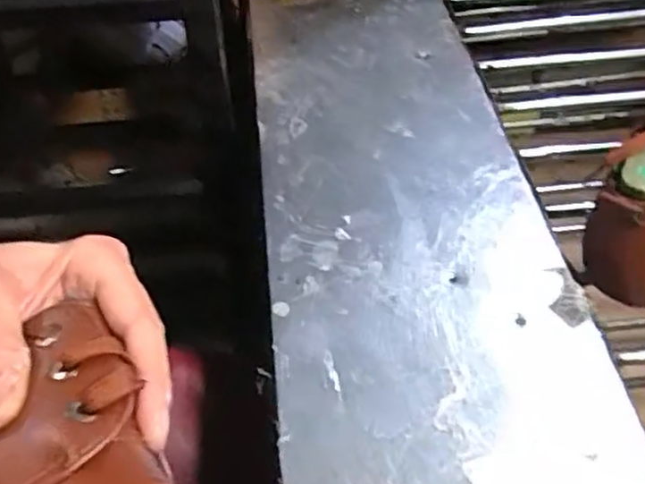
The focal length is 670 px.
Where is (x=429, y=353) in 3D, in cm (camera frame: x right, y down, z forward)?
(6.9, 7.1, 45.3)

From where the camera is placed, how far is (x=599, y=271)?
51.9cm

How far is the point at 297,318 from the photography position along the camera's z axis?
0.474 m

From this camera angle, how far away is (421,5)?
739 mm

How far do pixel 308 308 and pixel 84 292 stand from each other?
20.1 centimetres

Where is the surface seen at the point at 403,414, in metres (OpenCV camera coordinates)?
(0.048, 0.103, 0.428)

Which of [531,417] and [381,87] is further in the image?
[381,87]

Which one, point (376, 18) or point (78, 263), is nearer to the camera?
point (78, 263)

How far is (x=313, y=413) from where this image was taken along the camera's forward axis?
0.428 m

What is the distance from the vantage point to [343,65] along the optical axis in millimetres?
662

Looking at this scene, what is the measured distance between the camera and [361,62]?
0.671 meters

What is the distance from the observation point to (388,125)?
1.959 ft

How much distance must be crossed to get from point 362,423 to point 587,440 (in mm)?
129

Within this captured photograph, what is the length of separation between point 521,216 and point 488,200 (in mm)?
28

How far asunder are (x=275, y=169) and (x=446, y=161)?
5.70 inches

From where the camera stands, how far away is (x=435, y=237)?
0.516 metres

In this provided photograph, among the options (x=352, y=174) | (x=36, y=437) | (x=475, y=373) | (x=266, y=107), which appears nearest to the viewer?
(x=36, y=437)

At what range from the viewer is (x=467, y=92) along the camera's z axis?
62.6 centimetres

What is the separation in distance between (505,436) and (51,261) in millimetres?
279

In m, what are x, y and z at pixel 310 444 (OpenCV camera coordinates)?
(-0.008, 0.118, 0.417)

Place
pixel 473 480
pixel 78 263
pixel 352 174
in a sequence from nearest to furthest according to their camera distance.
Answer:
1. pixel 78 263
2. pixel 473 480
3. pixel 352 174

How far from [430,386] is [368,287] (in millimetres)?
85

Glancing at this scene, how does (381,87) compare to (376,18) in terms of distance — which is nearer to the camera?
(381,87)
